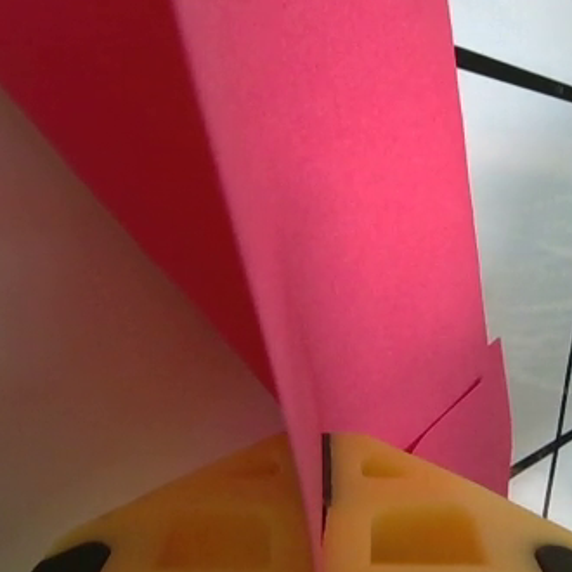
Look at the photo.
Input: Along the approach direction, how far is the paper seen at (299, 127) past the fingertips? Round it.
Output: Roughly 0.03 m
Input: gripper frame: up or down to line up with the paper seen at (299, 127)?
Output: Up
